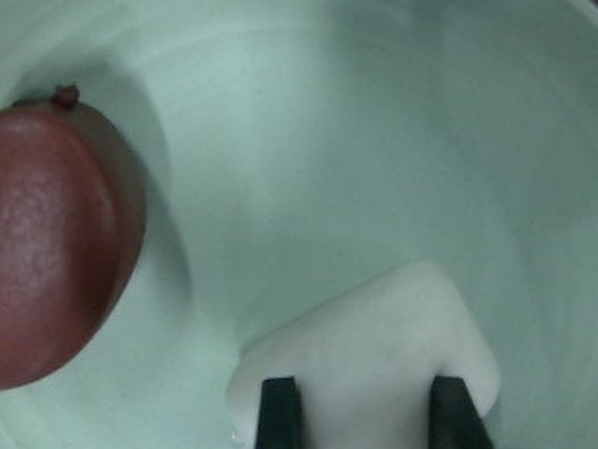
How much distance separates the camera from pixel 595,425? Somewhere near 18.5 cm.
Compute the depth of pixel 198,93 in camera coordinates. Roughly 16.2 cm from the viewpoint.
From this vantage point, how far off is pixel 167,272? Roughly 17.6 cm from the viewpoint.
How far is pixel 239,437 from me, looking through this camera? Roughly 16.9 cm.
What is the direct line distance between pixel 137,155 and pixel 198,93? Close to 2.0 cm.
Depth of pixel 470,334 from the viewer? Looks like 16.5 cm.
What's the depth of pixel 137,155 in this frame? The camera is 16.6 cm from pixel 137,155.
